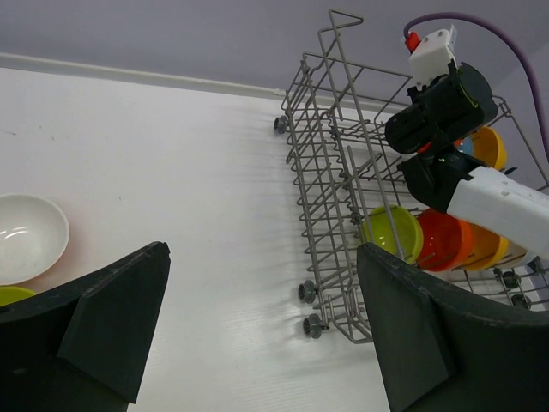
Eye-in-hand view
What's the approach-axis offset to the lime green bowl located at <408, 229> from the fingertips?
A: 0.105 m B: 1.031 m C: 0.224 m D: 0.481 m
C: 0.224 m
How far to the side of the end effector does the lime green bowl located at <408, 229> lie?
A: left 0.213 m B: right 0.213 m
B: right 0.213 m
